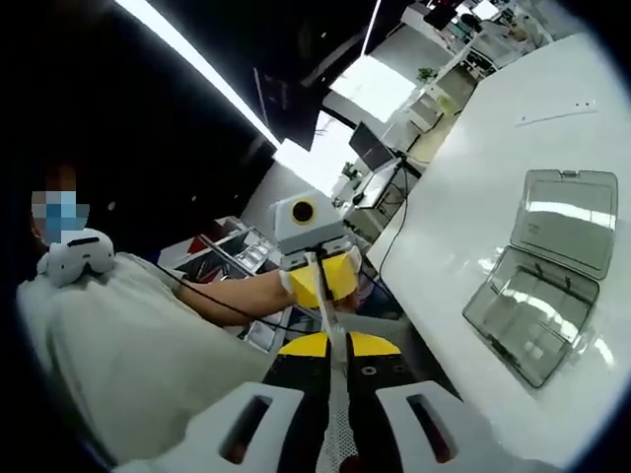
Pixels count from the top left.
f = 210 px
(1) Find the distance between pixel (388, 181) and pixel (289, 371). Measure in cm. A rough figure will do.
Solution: I'd say 87 centimetres.
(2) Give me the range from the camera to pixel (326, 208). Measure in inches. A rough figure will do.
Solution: Estimated at 9 inches.
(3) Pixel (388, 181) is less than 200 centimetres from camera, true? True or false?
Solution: true
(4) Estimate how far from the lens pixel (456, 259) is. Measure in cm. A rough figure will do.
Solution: 36 centimetres.
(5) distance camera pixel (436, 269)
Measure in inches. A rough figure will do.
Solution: Roughly 16 inches.
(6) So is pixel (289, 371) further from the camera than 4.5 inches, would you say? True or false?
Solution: false
